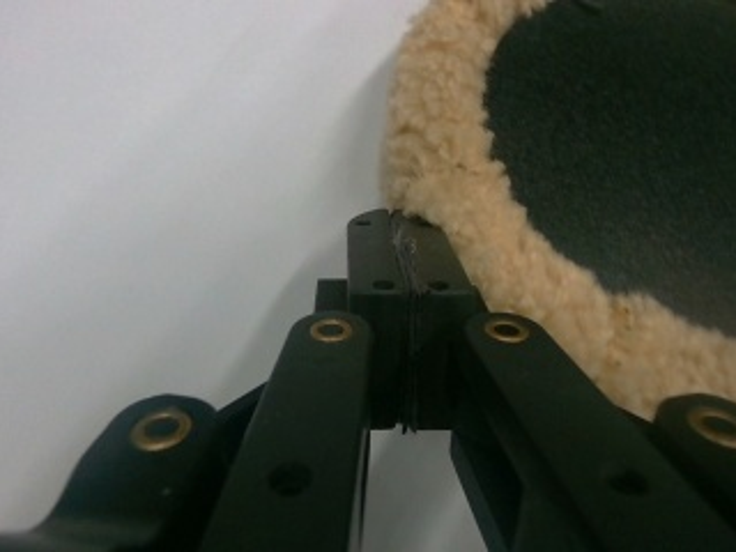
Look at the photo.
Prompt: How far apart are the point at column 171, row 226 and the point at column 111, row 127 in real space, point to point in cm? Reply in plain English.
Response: The point at column 171, row 226 and the point at column 111, row 127 are 3.4 cm apart.

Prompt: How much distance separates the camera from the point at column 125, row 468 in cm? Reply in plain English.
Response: In this image, the depth of the point at column 125, row 468 is roughly 5.6 cm.

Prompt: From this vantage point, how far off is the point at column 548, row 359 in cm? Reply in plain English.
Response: The point at column 548, row 359 lies at roughly 7.2 cm from the camera.

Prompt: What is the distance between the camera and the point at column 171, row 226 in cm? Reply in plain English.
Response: From where the picture was taken, the point at column 171, row 226 is about 11.5 cm away.

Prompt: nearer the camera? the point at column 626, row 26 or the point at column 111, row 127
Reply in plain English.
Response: Comparing the point at column 626, row 26 and the point at column 111, row 127, the smaller distance from the camera belongs to the point at column 111, row 127.

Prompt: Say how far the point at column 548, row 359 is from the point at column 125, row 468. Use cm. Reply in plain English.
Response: The segment joining the point at column 548, row 359 and the point at column 125, row 468 has a length of 5.6 cm.

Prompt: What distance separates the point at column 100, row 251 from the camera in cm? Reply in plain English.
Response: From the viewpoint of this photo, the point at column 100, row 251 is 11.1 cm away.

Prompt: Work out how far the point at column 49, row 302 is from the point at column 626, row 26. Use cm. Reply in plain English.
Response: From the point at column 49, row 302 to the point at column 626, row 26 it is 18.2 cm.

